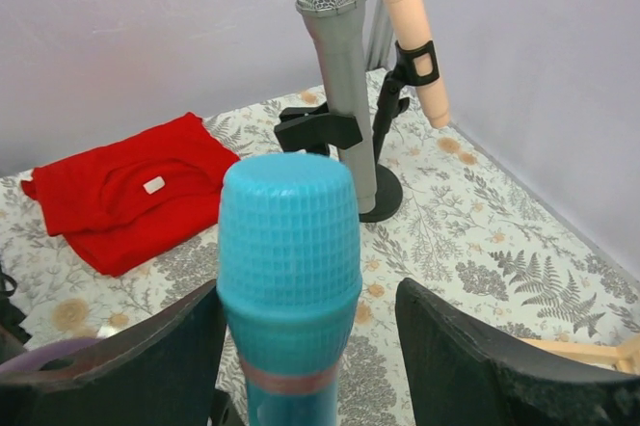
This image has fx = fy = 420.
I need to center on the silver-grey microphone. Shift left or right?
Answer:
right
What's the approach distance from the fingertips to the silver-grey microphone, in inches? Just the number.
Answer:
8.1
